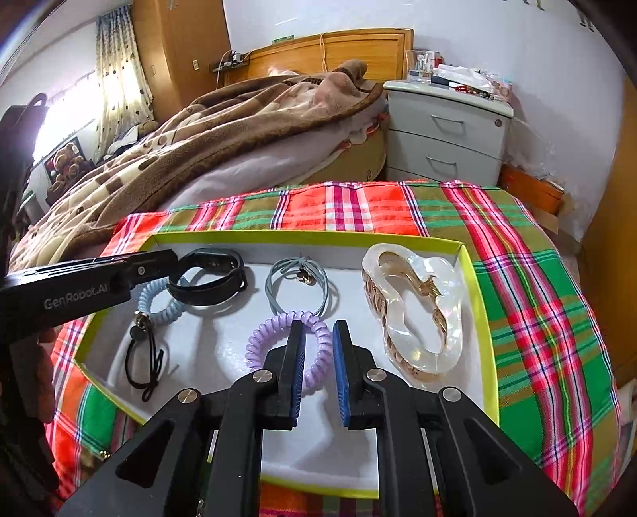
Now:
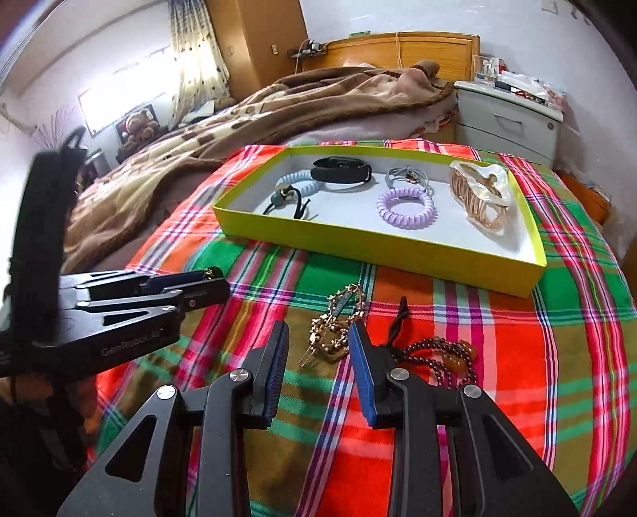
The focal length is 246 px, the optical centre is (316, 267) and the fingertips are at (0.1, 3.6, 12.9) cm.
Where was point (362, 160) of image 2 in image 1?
[238, 251]
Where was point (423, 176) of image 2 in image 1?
[322, 275]
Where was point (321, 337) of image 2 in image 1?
out of view
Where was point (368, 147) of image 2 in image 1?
[250, 227]
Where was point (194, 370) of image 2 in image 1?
out of view
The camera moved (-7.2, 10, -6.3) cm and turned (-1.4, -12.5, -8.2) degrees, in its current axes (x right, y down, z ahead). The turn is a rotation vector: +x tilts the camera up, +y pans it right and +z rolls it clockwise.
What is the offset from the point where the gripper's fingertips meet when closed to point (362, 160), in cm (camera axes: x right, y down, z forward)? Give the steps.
Same point in image 1: (238, 251)
Lens distortion: too large to triangulate
Depth: about 26.5 cm
Right of the camera: about 5.3 cm
Down from the camera: about -12.6 cm
Offset = (right, down, depth) - fingertips = (5.3, -12.6, 26.5) - (0.1, 3.6, 12.9) = (5.2, -16.2, 13.6) cm
Would the fingertips close on that exact spot? no
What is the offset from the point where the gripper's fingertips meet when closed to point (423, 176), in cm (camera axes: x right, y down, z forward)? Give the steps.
Same point in image 1: (322, 275)
Lens distortion: too large to triangulate
Depth: about 24.0 cm
Right of the camera: about 11.8 cm
Down from the camera: about -10.0 cm
Offset = (right, down, depth) - fingertips = (11.8, -10.0, 24.0) - (0.1, 3.6, 12.9) = (11.7, -13.6, 11.1) cm
Would the fingertips close on that exact spot? no
